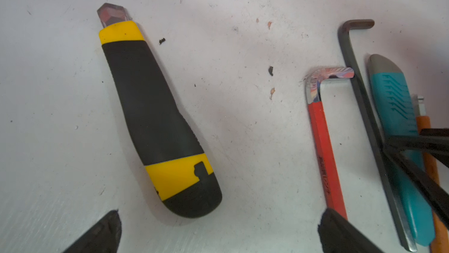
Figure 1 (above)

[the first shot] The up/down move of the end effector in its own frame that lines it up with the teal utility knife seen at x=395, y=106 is 0.3 in up.
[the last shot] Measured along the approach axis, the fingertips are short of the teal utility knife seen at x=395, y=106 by 4.0 in.
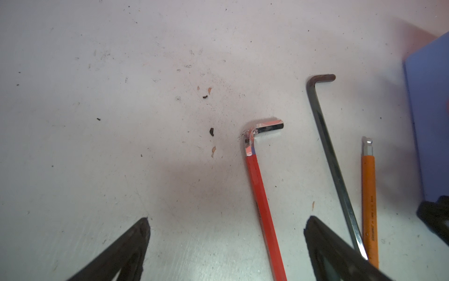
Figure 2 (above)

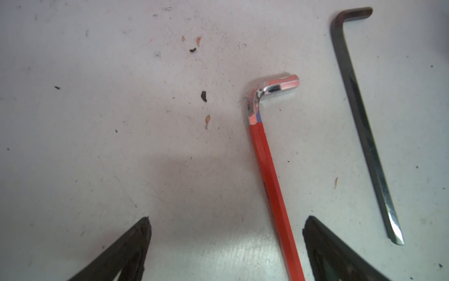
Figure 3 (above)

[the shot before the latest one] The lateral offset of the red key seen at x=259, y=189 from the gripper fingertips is 1.4 in right.
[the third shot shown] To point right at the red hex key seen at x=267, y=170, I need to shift 1.3 in right and 0.5 in up.
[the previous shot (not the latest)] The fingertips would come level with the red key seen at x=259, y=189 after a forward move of 2.2 in.
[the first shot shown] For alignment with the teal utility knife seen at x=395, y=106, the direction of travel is right.
